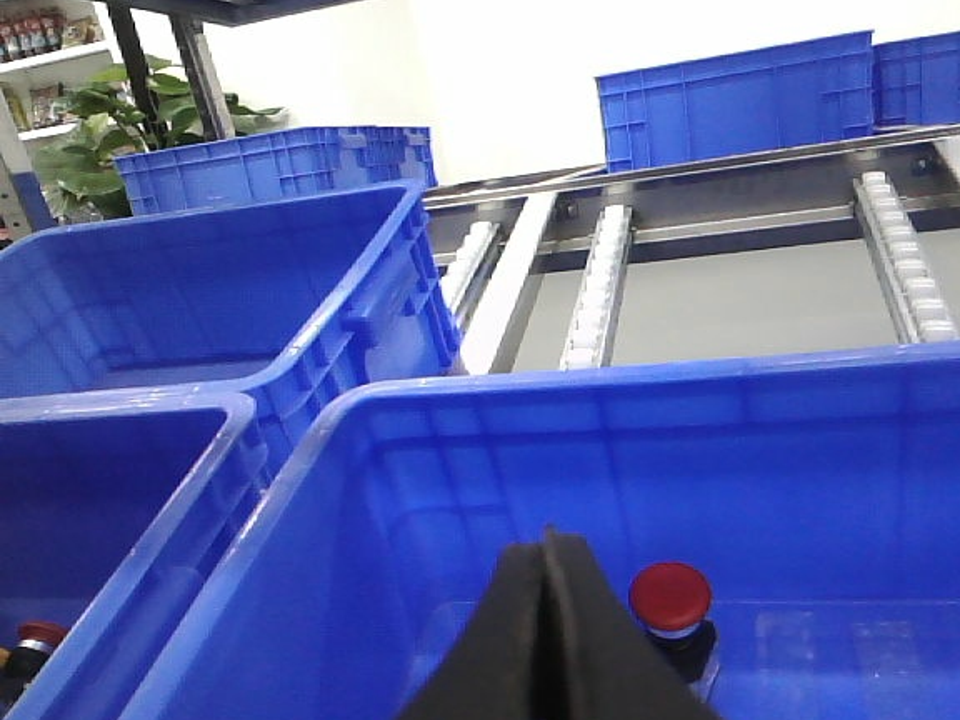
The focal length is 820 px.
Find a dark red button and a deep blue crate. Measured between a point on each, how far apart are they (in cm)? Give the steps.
Dark red button: at (669, 592), depth ≈ 39.6 cm
Deep blue crate: at (127, 495), depth ≈ 51.6 cm
Gap across the image ≈ 31.9 cm
Depth gap = 51.6 − 39.6 = 12.0 cm
Distance = √(gap across the image² + depth gap²) = √(31.9² + 12.0²) = 34.1 cm
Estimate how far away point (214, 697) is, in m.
0.31
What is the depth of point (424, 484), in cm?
46.3
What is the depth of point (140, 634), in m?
0.35
